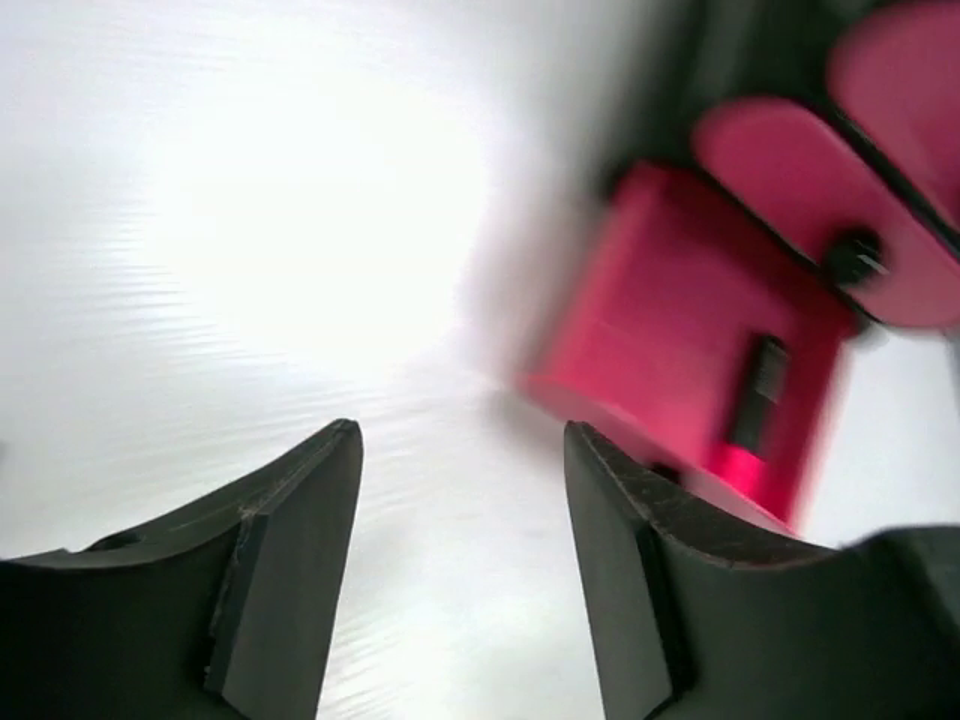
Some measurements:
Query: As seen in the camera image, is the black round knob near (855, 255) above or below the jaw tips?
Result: Above.
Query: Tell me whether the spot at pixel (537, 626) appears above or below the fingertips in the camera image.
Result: Below.
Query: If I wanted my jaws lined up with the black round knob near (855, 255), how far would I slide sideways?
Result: 17.3 centimeters to the right.
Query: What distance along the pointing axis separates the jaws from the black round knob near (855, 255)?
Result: 12.2 centimeters.
